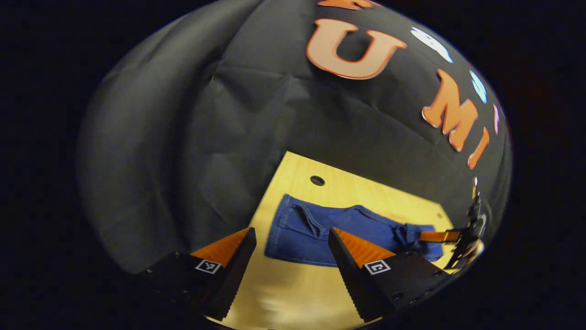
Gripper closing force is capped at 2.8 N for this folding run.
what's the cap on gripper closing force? 2.8 N
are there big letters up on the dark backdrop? Yes, there are large letters on it.
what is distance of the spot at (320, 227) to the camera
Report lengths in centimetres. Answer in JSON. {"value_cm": 31}
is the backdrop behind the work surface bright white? No, it's a dark grey or black.
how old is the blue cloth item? Can't tell its age from the photo.
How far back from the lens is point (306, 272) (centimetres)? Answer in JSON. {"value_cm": 21}
